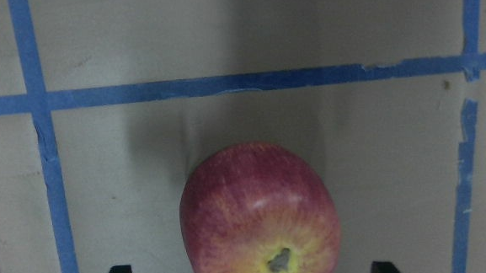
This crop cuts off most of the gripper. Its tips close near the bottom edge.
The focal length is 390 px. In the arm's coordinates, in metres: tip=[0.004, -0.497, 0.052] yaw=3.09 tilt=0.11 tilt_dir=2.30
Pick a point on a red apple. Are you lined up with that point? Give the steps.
Red apple: at (260, 225)
Going straight down, the gripper lands at: (247, 265)
Error right in the image ≈ 0.005 m
Error up in the image ≈ 0.018 m
Image right, in the arm's axes = (cos(yaw), sin(yaw)) = (cos(3.09), sin(3.09)) = (-0.999, 0.052)
Image up, in the arm's axes = (-sin(yaw), cos(yaw)) = (-0.052, -0.999)
Move = error right × image right + error up × image up = 0.005 × (-0.999, 0.052) + 0.018 × (-0.052, -0.999) = (-0.006, -0.018) m
Target = tip + move = (0.004, -0.497) + (-0.006, -0.018) = (-0.002, -0.515) m
Distance to move = √((-0.006)² + (-0.018)²) = 0.019 m
Lined up (within 0.02 m)? 0.019 < 0.02, so yes
